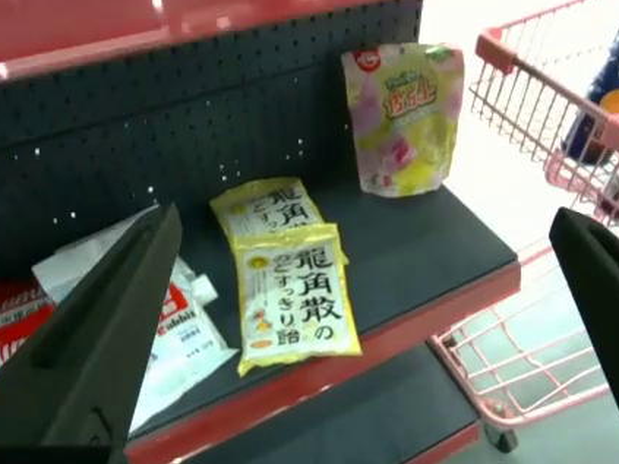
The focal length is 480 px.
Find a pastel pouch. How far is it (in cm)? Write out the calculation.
Pixel: (403, 119)
Opposite edges: (402, 43), (402, 196)
Size in the image = 196 - 43 = 153 px
Actual size ≈ 20.2 cm
Distance = focal length · actual size / size in the image = 480 · 20.2 / 153 = 63.4 cm
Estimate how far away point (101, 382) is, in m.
0.083
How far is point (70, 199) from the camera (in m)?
0.578
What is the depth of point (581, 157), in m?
0.583
